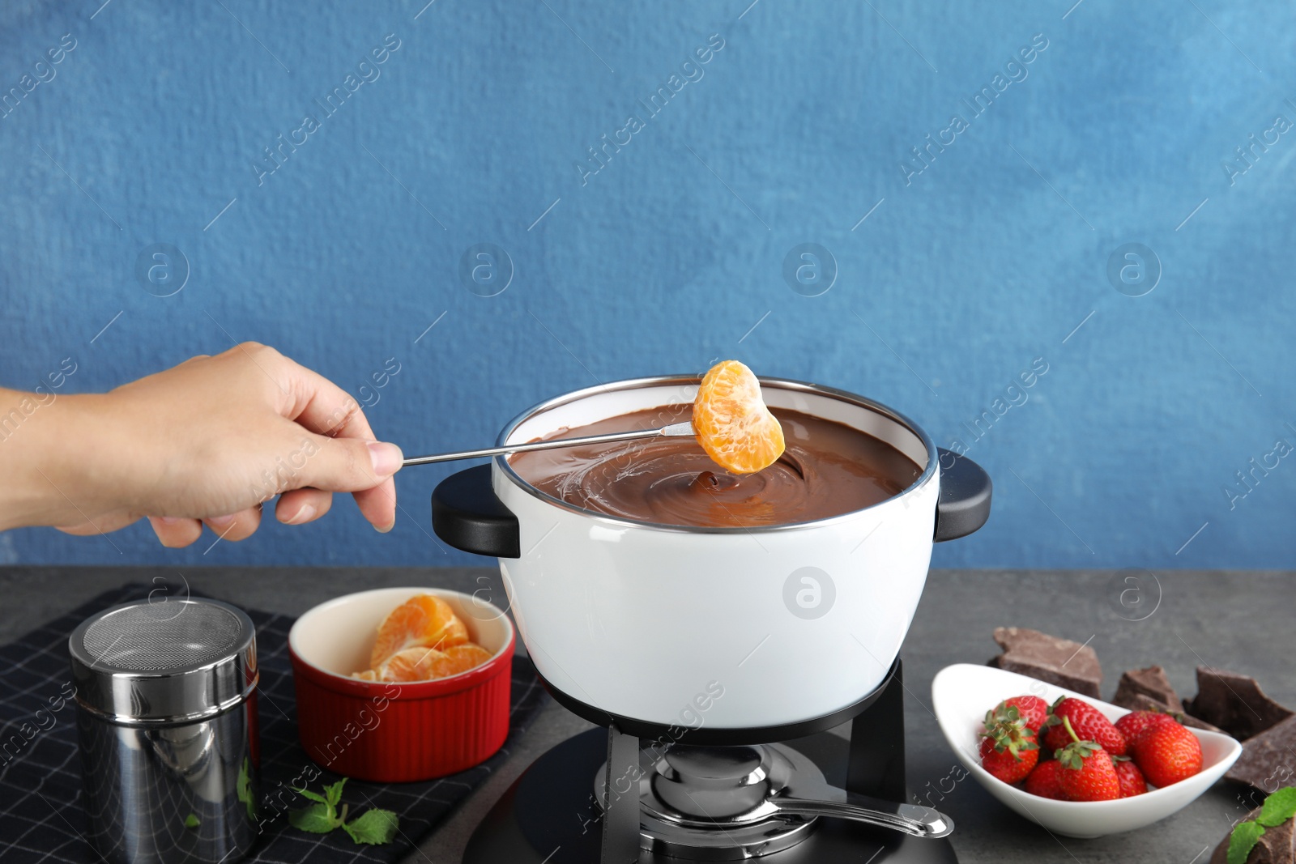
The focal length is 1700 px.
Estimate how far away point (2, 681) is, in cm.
90.4
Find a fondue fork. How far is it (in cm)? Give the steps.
Position in the image: (554, 443)
Edge pixels: (401, 464), (691, 427)
Apparent size = sqrt((691 - 401)^2 + (464 - 427)^2) = 292 px
True size ≈ 12.5 cm
Depth = focal length * true size / apparent size = 1700 * 12.5 / 292 = 72.8 cm
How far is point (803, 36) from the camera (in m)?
1.023
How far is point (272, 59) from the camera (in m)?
1.015
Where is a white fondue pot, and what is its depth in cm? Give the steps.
Position in the image: (713, 578)
Edge pixels: (437, 531), (978, 527)
Apparent size = sqrt((978 - 437)^2 + (531 - 527)^2) = 541 px
True size ≈ 20.6 cm
Depth = focal length * true size / apparent size = 1700 * 20.6 / 541 = 64.7 cm
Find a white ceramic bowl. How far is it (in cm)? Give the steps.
Position in the image: (1059, 816)
Edge pixels: (932, 705), (1186, 803)
Apparent size = sqrt((1186 - 932)^2 + (803 - 705)^2) = 272 px
True size ≈ 12.7 cm
Depth = focal length * true size / apparent size = 1700 * 12.7 / 272 = 79.4 cm
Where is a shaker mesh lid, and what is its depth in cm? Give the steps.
Position in the image: (164, 660)
Edge pixels: (71, 667), (256, 652)
Apparent size = sqrt((256 - 71)^2 + (667 - 652)^2) = 186 px
True size ≈ 8.0 cm
Depth = focal length * true size / apparent size = 1700 * 8.0 / 186 = 73.1 cm
